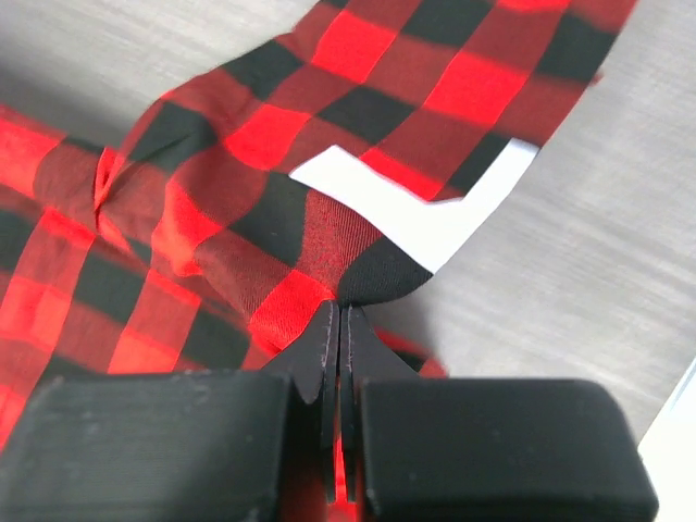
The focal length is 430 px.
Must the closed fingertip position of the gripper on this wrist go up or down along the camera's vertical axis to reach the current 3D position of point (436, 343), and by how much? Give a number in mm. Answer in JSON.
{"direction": "down", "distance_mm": 34}

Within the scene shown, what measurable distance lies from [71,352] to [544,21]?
1.174 ft

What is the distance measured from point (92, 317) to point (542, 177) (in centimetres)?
30.1

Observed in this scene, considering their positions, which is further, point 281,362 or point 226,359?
point 226,359

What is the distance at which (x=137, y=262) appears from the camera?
0.900ft

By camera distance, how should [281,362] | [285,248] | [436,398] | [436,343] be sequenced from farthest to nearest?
[436,343], [285,248], [281,362], [436,398]

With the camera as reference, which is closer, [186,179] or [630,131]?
[186,179]

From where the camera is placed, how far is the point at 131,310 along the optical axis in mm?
280

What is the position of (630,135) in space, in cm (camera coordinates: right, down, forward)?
(16.4, -7.3, 24.7)

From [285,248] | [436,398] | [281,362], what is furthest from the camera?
[285,248]

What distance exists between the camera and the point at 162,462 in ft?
0.10

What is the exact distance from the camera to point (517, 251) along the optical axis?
0.26 metres

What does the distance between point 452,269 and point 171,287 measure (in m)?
0.18

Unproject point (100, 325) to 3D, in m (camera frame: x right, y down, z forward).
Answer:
(-0.167, 0.044, 0.283)

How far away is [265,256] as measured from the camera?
166mm

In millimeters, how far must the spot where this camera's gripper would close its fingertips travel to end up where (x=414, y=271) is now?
31

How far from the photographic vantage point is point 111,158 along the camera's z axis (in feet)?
0.71

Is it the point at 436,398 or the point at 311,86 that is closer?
the point at 436,398

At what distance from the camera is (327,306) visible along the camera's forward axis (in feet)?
0.45

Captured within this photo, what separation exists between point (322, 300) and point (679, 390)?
253 millimetres

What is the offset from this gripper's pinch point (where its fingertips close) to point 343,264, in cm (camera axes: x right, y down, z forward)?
(0.0, -1.6, 0.8)

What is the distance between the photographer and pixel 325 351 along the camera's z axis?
9.7 cm

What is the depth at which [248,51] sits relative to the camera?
24.6 centimetres

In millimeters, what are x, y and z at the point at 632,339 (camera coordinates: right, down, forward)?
(175, 49, 261)

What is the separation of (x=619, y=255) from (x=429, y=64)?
0.16 m

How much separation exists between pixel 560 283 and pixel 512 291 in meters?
0.03

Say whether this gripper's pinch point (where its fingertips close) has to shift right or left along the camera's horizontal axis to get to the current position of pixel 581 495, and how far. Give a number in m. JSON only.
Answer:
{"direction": "right", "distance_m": 0.019}
